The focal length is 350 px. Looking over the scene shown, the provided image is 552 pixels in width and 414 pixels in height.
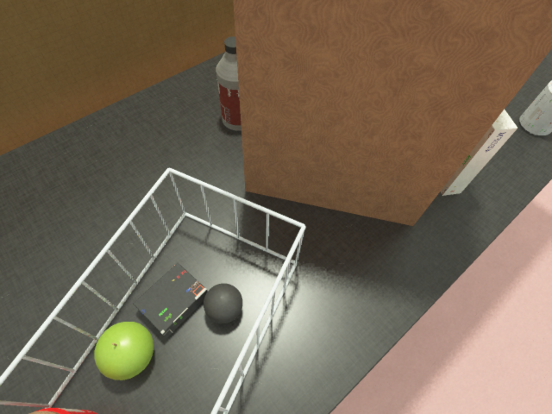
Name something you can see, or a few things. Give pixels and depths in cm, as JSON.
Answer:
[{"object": "box", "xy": [171, 299], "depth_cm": 51.0}, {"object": "ball", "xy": [222, 303], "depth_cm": 48.5}]

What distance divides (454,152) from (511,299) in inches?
50.22

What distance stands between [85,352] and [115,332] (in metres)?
0.082

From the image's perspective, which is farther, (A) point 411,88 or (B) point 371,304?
(B) point 371,304

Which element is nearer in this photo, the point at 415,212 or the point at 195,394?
the point at 195,394

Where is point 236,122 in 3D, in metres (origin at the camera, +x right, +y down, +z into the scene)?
(-0.079, -0.170, 0.706)

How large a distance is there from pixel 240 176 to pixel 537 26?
475 mm

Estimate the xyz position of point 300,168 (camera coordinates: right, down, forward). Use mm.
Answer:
(39, -61, 559)

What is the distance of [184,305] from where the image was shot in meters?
0.507

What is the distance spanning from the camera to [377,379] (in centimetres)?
124.6

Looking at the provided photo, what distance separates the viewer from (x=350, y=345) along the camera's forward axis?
516mm

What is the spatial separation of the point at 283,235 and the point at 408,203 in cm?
21.3

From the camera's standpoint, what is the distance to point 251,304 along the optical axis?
542mm

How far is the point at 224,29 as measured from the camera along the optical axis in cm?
89.2

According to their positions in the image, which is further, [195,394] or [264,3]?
[195,394]

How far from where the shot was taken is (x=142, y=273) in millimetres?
554

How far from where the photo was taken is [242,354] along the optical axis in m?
0.381

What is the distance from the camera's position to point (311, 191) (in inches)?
23.75
